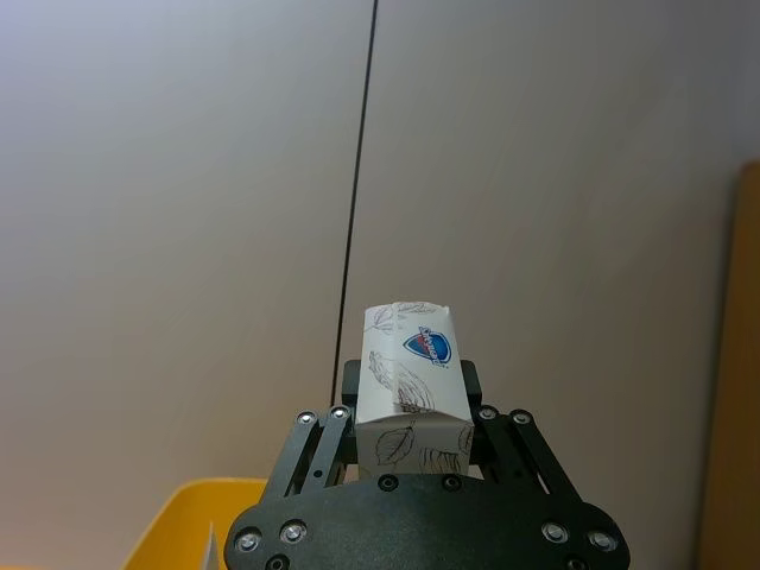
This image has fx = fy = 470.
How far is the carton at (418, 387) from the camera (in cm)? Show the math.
Real size ≈ 3.3 cm
Edge pixels: (359, 390), (463, 386)
Apparent size = sqrt((463 - 359)^2 + (390 - 386)^2) = 104 px
Distance = focal length * real size / apparent size = 470 * 3.3 / 104 = 14.9 cm
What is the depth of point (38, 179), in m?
0.425
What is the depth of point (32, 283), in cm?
42.6
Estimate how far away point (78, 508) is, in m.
0.443
